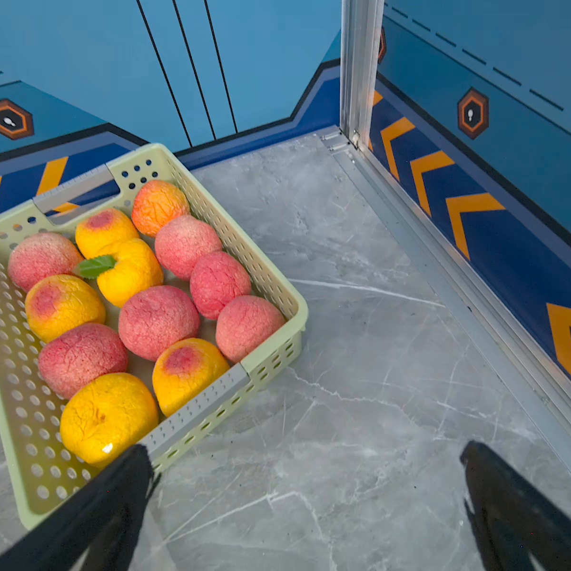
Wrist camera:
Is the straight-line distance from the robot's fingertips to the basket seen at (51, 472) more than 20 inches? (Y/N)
N.

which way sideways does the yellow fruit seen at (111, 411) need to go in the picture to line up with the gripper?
Right.

